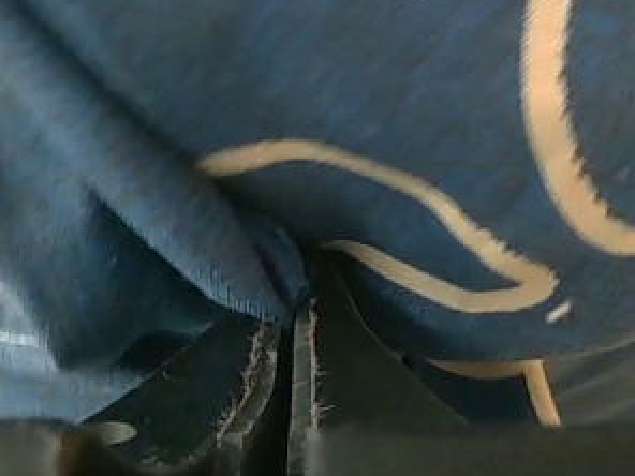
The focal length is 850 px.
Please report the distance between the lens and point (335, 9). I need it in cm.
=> about 10.1 cm
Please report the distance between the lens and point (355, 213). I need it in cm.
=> about 12.1 cm
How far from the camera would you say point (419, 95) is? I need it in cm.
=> about 10.8 cm
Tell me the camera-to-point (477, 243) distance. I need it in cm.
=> about 12.3 cm
